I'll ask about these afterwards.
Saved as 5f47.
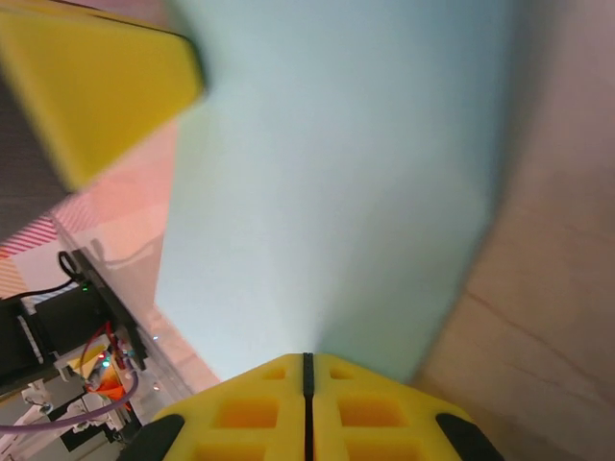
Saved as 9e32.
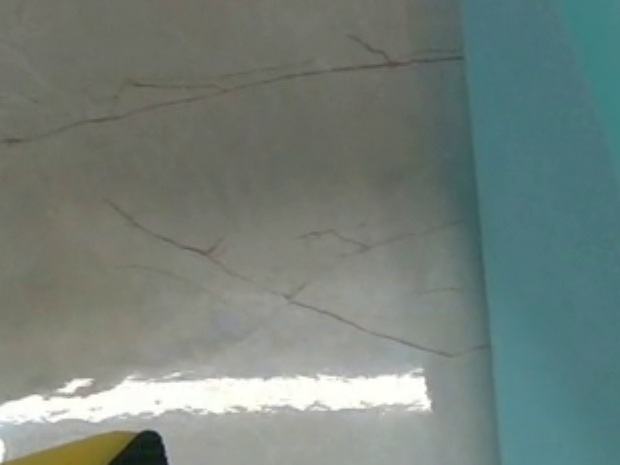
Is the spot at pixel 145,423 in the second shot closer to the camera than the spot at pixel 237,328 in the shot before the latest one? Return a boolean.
True
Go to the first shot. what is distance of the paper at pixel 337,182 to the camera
Approx. 0.075 m
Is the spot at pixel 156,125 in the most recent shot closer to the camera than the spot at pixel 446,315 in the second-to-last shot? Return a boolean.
False
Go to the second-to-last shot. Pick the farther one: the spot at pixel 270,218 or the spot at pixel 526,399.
The spot at pixel 270,218
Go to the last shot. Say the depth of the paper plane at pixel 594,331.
Approx. 0.115 m
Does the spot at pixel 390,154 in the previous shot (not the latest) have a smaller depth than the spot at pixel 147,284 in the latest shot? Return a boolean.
True
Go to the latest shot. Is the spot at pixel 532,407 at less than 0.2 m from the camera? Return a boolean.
True
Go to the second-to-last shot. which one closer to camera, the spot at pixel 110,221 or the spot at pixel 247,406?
The spot at pixel 247,406
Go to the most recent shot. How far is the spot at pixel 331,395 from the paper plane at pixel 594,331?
Approx. 0.044 m
